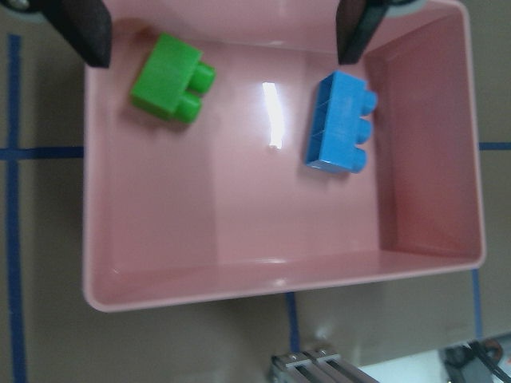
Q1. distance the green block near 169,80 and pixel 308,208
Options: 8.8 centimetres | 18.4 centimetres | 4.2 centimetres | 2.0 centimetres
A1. 18.4 centimetres

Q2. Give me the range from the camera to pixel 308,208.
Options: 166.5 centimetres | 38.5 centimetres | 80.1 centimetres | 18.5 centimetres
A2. 38.5 centimetres

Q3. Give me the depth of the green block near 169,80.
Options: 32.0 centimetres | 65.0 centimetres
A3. 32.0 centimetres

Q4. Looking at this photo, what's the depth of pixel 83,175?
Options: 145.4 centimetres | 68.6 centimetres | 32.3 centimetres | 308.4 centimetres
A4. 32.3 centimetres

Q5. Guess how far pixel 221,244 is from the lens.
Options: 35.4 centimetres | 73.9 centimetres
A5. 35.4 centimetres

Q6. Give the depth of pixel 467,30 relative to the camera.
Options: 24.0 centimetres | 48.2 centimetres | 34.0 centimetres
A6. 34.0 centimetres

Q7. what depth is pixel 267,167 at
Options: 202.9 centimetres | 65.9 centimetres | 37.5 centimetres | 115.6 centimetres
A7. 37.5 centimetres

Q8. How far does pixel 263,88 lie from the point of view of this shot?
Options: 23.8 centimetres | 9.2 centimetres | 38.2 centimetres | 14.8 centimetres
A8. 38.2 centimetres

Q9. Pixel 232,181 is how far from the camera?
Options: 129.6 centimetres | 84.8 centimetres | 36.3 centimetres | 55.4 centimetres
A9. 36.3 centimetres

